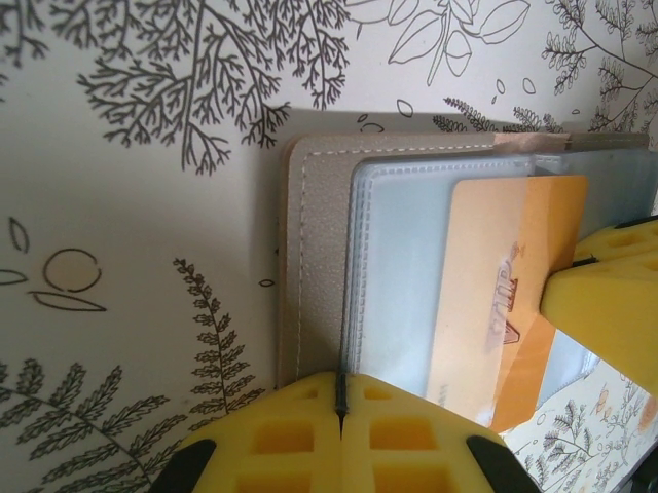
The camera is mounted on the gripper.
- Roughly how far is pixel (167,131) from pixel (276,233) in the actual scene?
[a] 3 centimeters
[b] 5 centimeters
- a
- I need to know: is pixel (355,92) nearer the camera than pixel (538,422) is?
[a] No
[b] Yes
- b
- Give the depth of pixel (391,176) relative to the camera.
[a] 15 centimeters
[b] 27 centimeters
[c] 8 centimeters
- c
